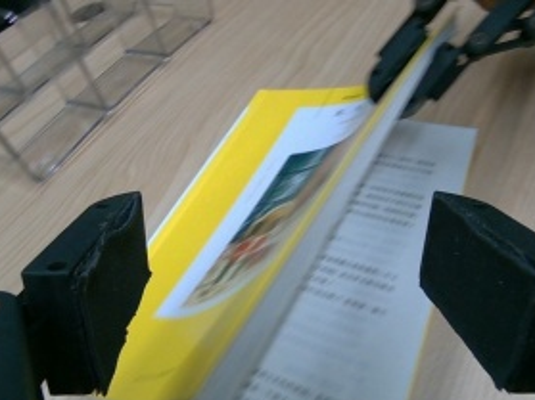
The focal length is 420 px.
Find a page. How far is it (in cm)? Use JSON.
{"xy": [323, 397], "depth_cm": 17.8}
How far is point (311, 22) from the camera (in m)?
0.371
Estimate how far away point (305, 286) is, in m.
0.211
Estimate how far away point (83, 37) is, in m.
0.423
